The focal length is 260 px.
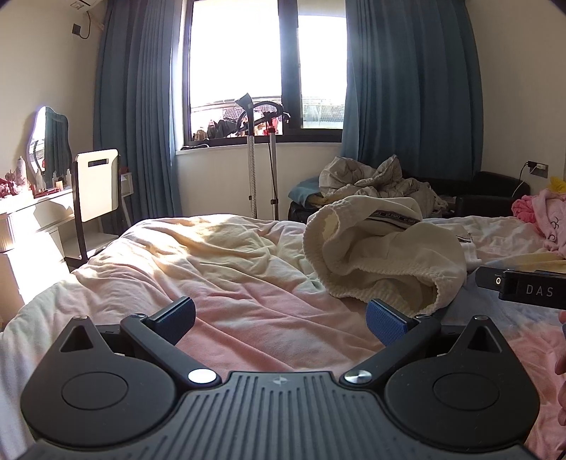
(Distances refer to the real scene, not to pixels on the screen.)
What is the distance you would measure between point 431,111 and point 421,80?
24.5 cm

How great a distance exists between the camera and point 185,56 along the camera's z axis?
1.636 metres

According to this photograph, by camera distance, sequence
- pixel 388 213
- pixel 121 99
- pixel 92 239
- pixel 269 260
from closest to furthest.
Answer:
pixel 388 213
pixel 269 260
pixel 92 239
pixel 121 99

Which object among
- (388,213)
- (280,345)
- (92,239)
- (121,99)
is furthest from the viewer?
(121,99)

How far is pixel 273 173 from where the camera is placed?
142.6cm

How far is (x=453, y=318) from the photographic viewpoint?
312 millimetres

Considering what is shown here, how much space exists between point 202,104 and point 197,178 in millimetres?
628

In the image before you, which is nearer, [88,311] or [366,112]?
[88,311]

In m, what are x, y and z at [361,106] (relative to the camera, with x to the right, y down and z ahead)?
(0.536, -0.864, 1.553)

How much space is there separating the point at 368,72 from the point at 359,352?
181.1 cm

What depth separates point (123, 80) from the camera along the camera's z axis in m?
1.479

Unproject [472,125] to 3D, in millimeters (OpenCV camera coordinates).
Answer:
(1557, -898, 1592)

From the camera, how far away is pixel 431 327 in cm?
8.2

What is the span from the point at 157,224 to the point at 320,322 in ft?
1.576

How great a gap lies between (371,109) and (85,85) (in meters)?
2.131

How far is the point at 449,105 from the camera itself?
154.7 cm

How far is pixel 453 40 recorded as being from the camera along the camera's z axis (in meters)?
1.328

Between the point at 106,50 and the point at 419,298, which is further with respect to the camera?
the point at 106,50

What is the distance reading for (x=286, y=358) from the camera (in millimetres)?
269

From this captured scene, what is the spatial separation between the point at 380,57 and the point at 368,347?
1.903 m

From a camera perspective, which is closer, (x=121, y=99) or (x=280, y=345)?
(x=280, y=345)

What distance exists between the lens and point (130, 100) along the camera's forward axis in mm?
1530

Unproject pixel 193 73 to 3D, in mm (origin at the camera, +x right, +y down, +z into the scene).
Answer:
(-695, -1300, 1737)
